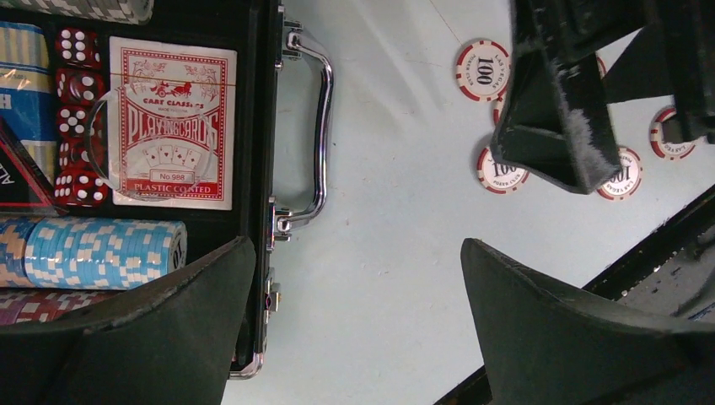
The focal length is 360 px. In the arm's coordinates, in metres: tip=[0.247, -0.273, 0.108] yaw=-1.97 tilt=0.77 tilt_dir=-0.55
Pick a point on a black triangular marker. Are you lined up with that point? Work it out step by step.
Black triangular marker: at (25, 189)
Going straight down, the gripper lands at: (334, 211)
Error right in the picture ≈ -0.163 m
Error up in the picture ≈ 0.020 m
Picture right, in the arm's axes = (cos(yaw), sin(yaw)) = (cos(-1.97), sin(-1.97)) = (-0.389, -0.921)
Picture up, in the arm's axes = (-sin(yaw), cos(yaw)) = (0.921, -0.389)
Move = error right · picture right + error up · picture up = -0.163 · (-0.389, -0.921) + 0.020 · (0.921, -0.389) = (0.082, 0.142) m
Target = tip + move = (0.247, -0.273) + (0.082, 0.142) = (0.329, -0.131) m
Length of the move = √(0.082² + 0.142²) = 0.164 m
Lined up (within 0.02 m)? 0.164 ≥ 0.02, so no
